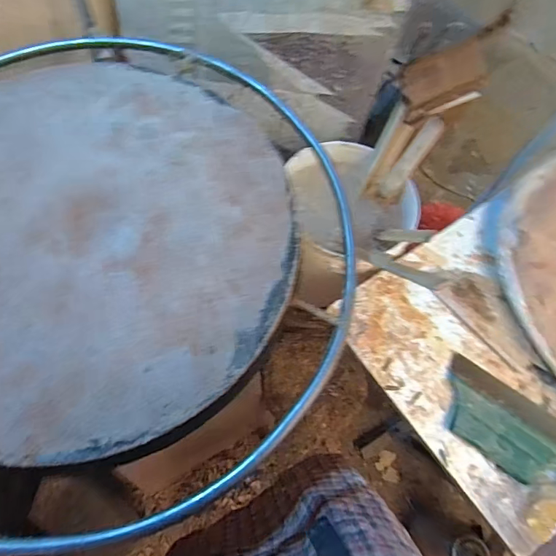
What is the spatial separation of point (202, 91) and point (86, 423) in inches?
21.77

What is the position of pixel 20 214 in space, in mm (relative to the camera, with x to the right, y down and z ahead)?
(-369, -91, 553)

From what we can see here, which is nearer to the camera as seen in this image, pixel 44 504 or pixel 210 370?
pixel 210 370

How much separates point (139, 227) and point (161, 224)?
32mm

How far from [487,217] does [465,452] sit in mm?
440

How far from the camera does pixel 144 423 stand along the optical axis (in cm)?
49.5

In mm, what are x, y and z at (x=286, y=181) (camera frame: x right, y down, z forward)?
(8, -151, 656)

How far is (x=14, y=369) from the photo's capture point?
1.600 ft

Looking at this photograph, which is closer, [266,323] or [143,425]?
[143,425]

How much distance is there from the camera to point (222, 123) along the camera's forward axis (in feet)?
2.21

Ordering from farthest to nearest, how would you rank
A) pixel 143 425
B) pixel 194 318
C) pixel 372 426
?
pixel 372 426 > pixel 194 318 > pixel 143 425

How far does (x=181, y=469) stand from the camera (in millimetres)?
1260

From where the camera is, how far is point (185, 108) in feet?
2.23

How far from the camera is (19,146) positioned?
1.967 feet

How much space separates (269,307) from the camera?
57.2 centimetres

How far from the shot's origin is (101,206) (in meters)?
0.58

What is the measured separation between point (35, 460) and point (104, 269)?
0.798ft

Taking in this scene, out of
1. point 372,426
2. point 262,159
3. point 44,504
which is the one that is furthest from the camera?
point 372,426

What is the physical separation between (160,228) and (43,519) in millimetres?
889

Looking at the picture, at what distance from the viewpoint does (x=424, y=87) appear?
4.255 ft

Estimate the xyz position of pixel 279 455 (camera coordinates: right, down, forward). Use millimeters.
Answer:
(-7, 518, 1294)

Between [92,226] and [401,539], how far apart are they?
22.89 inches

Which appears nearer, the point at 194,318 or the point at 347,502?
the point at 194,318
